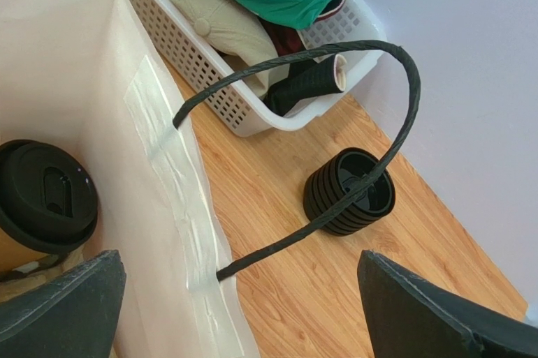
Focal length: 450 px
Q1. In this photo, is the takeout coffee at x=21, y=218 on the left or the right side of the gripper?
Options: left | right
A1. left

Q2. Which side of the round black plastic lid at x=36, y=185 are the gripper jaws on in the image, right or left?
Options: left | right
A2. right

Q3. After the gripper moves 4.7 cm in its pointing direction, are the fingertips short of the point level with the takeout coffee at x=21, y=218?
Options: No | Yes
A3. Yes

